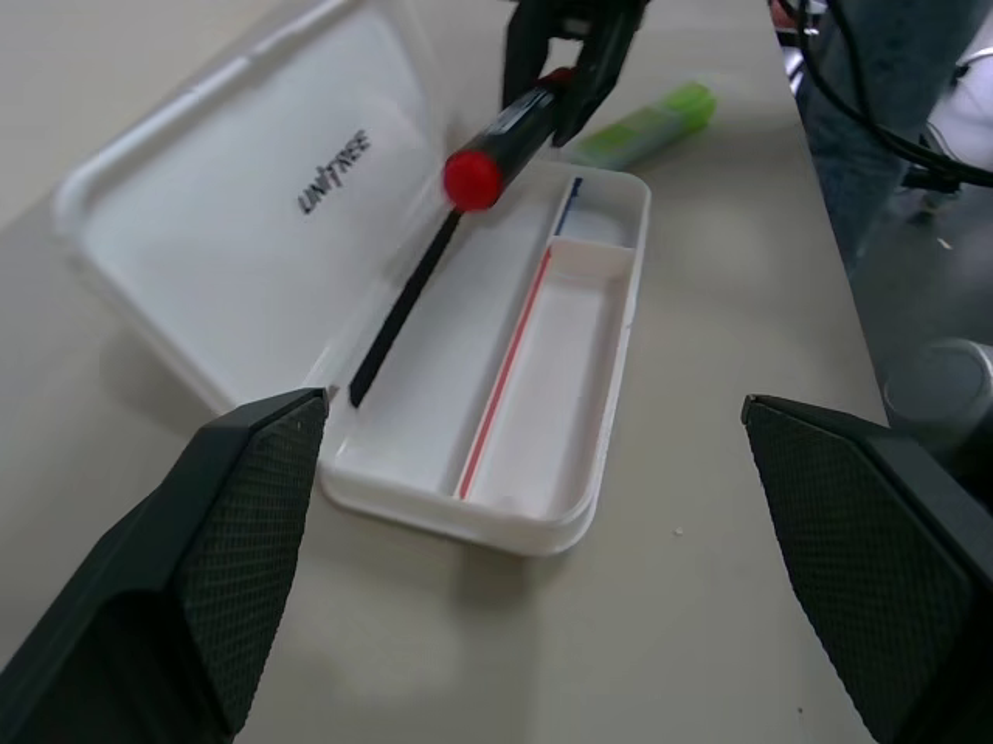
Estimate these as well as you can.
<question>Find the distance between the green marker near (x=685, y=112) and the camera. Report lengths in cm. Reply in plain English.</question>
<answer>Depth: 34.5cm.</answer>
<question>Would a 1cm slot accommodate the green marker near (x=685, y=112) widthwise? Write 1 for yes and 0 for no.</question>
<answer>0</answer>
